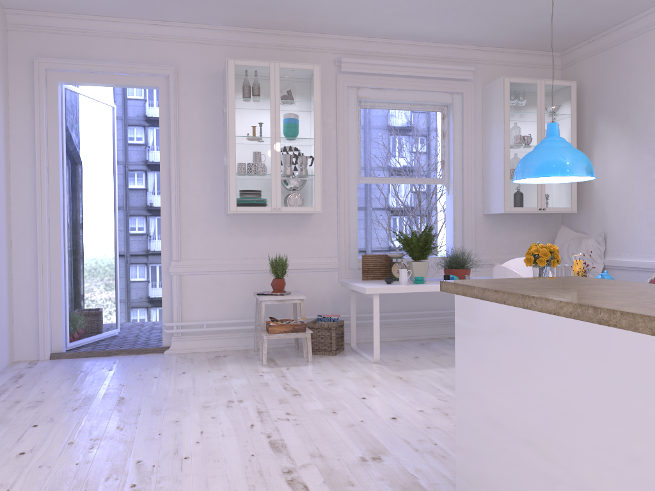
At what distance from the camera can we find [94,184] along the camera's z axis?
5558 millimetres

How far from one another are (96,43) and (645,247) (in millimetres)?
5114

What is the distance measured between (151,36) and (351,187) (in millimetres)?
2257

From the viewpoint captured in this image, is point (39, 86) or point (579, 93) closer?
point (39, 86)

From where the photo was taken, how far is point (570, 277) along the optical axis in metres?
2.43

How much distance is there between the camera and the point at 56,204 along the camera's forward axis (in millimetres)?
4893

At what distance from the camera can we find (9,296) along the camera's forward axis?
15.4 ft

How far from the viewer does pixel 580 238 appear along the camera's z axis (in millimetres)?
5708

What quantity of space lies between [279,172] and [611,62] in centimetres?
331

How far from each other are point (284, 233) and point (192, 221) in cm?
85

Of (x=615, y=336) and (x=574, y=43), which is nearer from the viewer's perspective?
(x=615, y=336)

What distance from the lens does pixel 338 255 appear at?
5.45 m

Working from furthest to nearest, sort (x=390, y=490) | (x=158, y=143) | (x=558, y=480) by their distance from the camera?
1. (x=158, y=143)
2. (x=390, y=490)
3. (x=558, y=480)

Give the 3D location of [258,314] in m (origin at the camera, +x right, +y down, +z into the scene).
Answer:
(-0.61, 0.62, 5.06)

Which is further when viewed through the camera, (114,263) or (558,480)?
(114,263)

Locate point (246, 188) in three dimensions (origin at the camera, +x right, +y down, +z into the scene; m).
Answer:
(-0.69, -0.49, 4.85)

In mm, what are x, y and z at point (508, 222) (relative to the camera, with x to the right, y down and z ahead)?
(1891, -237, 5916)

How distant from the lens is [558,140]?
3.95 m

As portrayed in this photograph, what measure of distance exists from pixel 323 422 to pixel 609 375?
1.98m

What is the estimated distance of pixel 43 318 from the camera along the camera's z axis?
4818 millimetres

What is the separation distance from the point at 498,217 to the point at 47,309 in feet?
14.3

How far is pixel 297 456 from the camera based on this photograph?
2.65m

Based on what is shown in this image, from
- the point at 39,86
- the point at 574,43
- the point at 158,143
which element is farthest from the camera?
the point at 158,143
